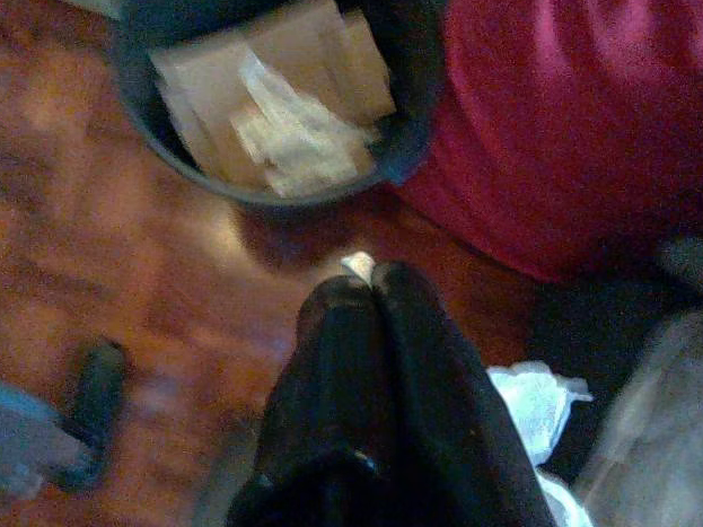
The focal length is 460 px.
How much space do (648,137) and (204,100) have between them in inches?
16.54

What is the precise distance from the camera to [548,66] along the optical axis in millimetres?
341

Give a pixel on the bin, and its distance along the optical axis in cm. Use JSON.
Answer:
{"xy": [274, 97], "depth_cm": 48.7}

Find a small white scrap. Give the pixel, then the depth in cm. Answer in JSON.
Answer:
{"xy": [359, 265], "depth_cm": 10.0}

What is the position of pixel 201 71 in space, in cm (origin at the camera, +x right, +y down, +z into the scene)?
(-16.2, -20.6, 48.6)

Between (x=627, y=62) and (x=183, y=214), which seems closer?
(x=627, y=62)

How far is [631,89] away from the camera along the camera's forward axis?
12.64 inches

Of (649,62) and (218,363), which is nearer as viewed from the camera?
(649,62)

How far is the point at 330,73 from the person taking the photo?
500 mm

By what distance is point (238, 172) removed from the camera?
49.3 cm

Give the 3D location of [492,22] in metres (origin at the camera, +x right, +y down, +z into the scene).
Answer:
(0.108, -0.186, 0.348)

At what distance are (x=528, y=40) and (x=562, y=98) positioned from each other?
0.179 ft

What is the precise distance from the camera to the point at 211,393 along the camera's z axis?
0.653m

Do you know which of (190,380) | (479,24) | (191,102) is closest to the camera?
(479,24)

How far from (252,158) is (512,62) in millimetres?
277

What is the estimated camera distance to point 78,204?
64.9 centimetres

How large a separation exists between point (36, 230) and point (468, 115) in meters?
0.606

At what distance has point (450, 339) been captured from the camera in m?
0.070

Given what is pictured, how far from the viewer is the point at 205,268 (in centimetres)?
65.7
